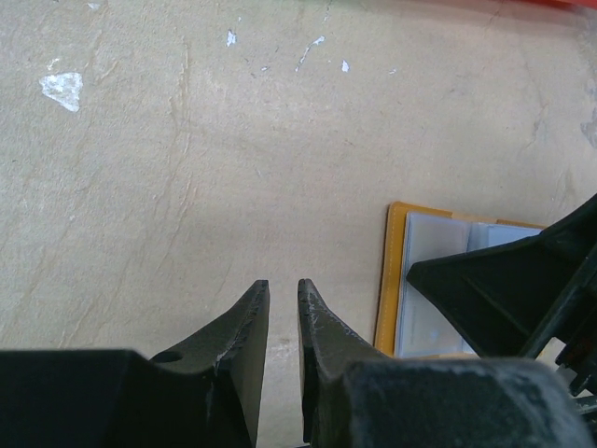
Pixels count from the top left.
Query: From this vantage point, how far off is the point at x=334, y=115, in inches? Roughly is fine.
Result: 9
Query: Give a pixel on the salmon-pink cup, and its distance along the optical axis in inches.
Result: no salmon-pink cup in this image
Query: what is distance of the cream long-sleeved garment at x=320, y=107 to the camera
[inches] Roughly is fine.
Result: no cream long-sleeved garment visible
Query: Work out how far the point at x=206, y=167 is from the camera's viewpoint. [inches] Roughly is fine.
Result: 7
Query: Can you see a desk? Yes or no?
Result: yes
